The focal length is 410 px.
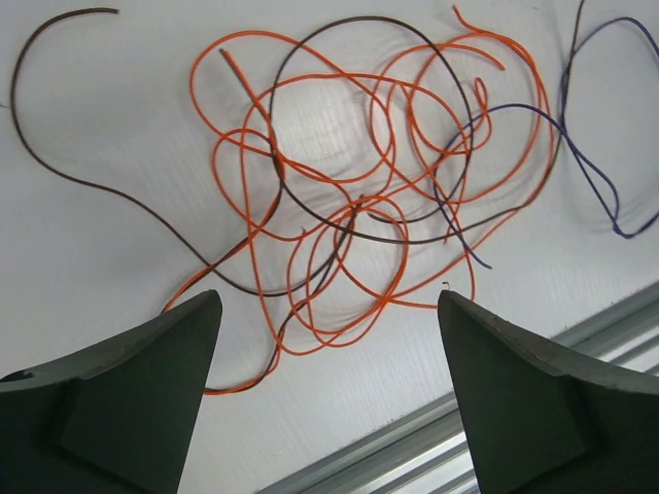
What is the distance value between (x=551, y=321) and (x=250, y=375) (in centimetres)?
22.5

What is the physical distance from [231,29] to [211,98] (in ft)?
0.116

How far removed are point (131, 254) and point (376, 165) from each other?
14.6cm

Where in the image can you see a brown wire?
(55, 172)

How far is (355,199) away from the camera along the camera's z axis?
0.786 ft

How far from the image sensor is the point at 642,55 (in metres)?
0.265

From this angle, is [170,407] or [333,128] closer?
[170,407]

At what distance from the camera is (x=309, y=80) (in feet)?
0.714

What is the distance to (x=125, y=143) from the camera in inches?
8.00

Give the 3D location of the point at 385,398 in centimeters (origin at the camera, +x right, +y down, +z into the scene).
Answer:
(3.8, 10.2, 28.2)

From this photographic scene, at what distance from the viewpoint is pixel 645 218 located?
30.1cm

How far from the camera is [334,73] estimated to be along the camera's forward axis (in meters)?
0.220

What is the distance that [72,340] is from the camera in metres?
0.220

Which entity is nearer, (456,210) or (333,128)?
(333,128)

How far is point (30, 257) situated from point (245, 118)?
0.132 metres

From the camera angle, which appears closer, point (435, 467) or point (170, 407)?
point (170, 407)

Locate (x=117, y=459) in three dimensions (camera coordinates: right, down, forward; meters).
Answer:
(-0.043, 0.041, 0.080)

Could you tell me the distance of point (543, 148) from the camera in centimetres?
26.4
